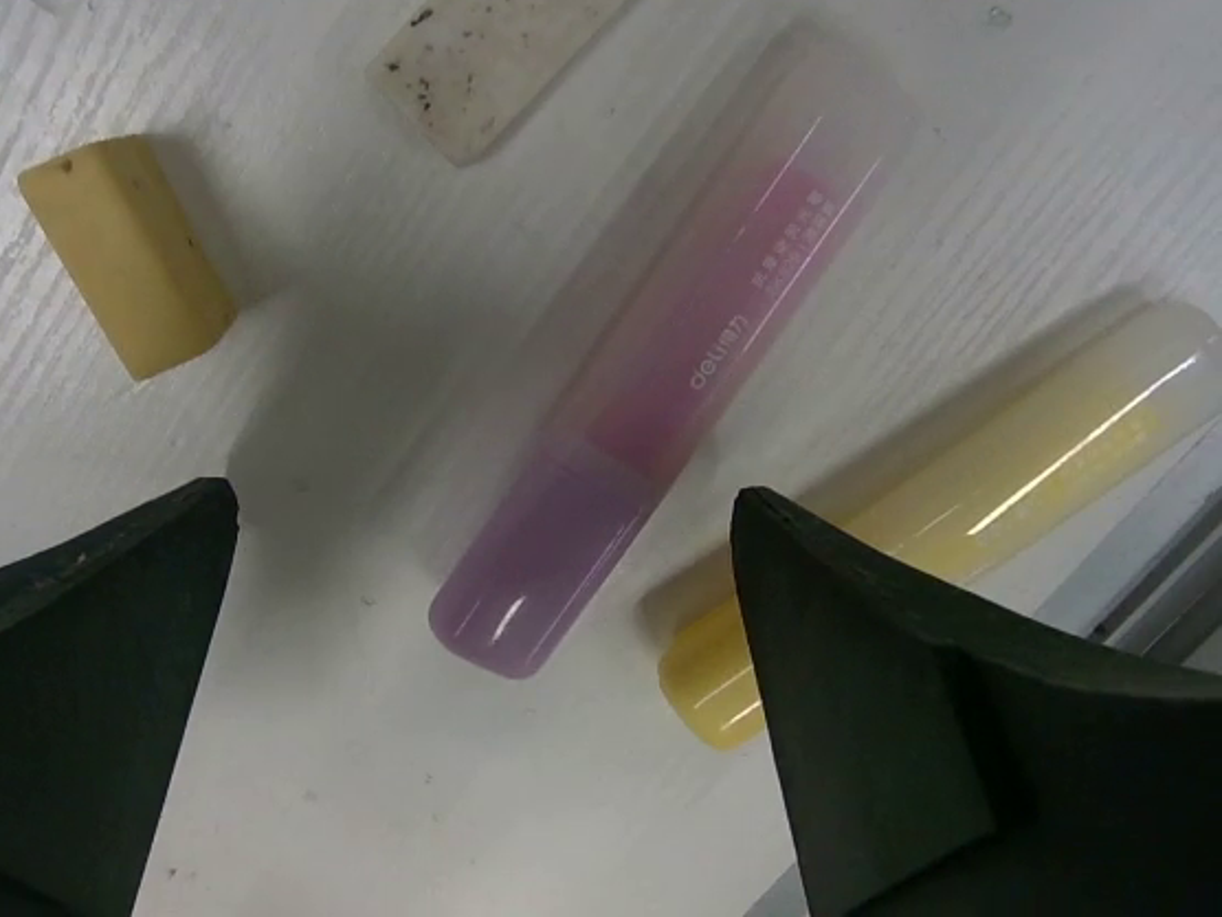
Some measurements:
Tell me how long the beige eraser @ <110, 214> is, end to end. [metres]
0.031 m
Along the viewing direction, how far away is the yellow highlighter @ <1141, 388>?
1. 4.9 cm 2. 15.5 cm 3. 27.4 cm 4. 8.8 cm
2. 15.5 cm
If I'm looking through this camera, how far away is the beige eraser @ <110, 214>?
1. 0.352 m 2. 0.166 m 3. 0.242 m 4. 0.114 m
4. 0.114 m
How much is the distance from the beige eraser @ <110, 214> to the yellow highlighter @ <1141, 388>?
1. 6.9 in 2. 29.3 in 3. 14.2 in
1. 6.9 in
